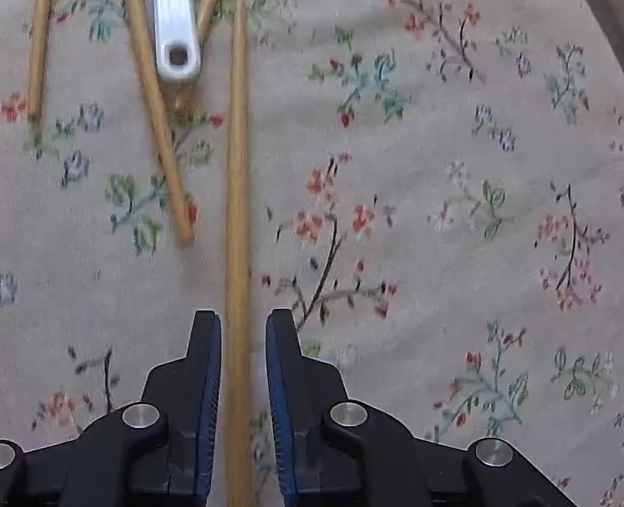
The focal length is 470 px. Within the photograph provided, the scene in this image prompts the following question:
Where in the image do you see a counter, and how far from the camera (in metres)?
(435, 140), 0.180 metres

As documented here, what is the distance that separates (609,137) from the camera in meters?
0.212

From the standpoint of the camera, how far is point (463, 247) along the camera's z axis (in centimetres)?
17.7

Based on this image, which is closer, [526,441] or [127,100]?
[127,100]

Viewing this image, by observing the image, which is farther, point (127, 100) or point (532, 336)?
point (532, 336)

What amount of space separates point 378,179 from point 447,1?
0.333ft

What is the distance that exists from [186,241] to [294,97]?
6.6cm

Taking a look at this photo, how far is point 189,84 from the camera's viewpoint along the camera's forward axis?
156mm

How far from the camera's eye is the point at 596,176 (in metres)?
0.205

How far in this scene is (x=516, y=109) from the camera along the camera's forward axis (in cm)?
19.5

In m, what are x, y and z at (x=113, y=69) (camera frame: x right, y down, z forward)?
(-0.070, -0.066, 0.150)

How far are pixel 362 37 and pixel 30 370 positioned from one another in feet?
0.578

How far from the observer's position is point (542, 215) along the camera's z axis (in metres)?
0.190

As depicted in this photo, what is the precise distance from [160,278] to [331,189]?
6.6 centimetres

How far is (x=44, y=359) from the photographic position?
0.131 metres

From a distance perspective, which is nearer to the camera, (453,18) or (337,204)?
(337,204)

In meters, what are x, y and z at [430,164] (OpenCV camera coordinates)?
(0.046, -0.033, 0.178)

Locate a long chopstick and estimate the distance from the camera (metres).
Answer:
(239, 278), 0.147 metres

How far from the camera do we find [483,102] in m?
0.190
